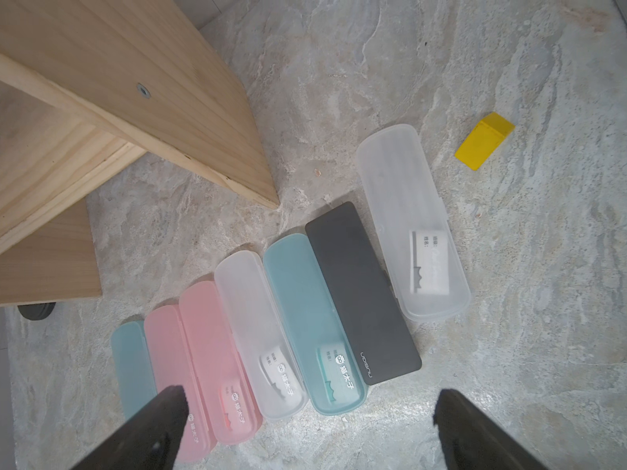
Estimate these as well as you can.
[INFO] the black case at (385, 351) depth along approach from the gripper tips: 162 millimetres
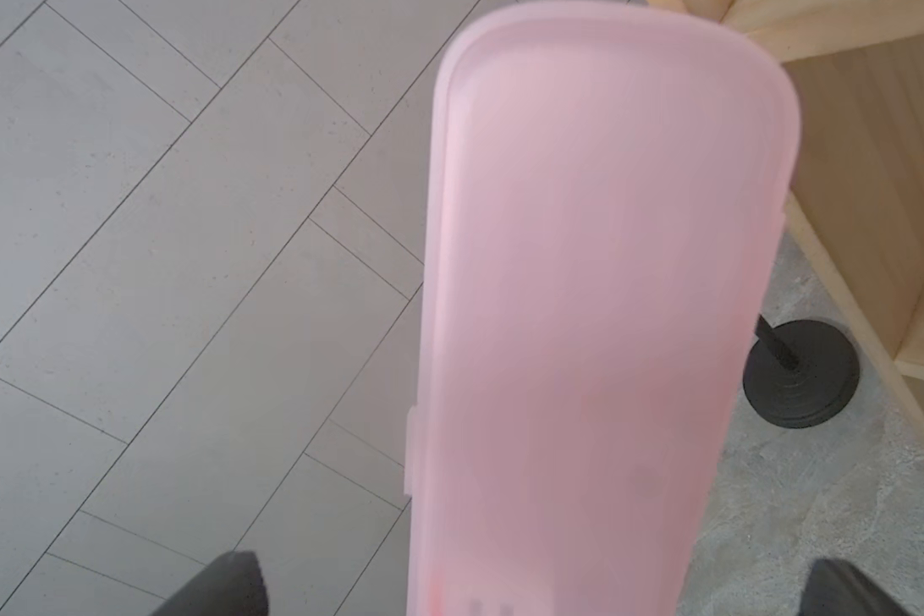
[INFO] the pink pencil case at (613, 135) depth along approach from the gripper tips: 55 millimetres
